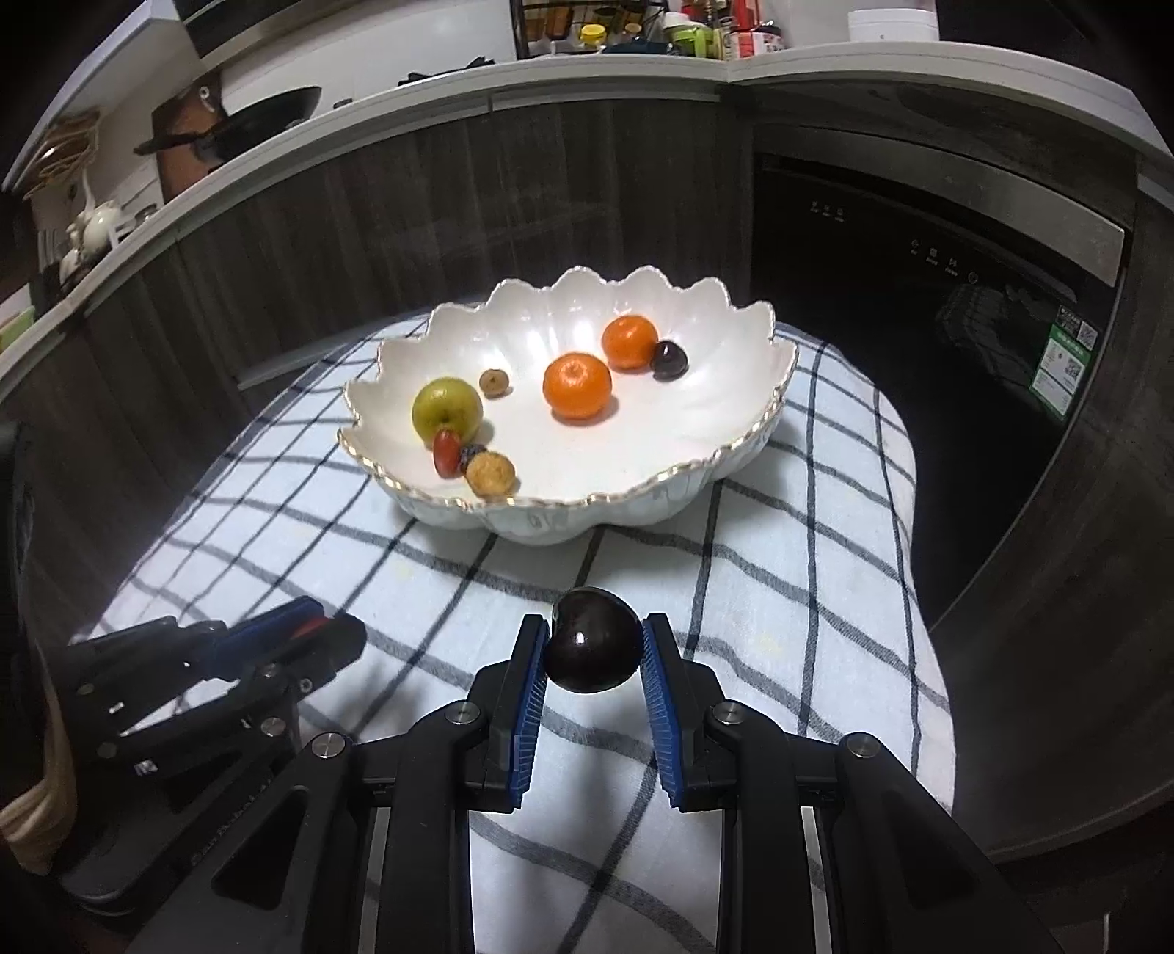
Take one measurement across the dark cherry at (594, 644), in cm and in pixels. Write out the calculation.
Real span ≈ 2.7 cm
Endpoints: (584, 693), (607, 591)
Span in the image = √((607 - 584)² + (693 - 591)²) = 105 px
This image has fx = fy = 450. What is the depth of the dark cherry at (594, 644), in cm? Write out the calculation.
Distance from the camera = focal length × real span / span in the image = 450 × 2.7 / 105 = 11.6 cm
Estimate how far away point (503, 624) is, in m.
0.207
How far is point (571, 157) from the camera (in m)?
0.537
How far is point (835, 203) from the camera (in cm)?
40.7
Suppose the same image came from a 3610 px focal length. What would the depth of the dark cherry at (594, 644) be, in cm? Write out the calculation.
Distance from the camera = focal length × real span / span in the image = 3610 × 2.7 / 105 = 92.8 cm
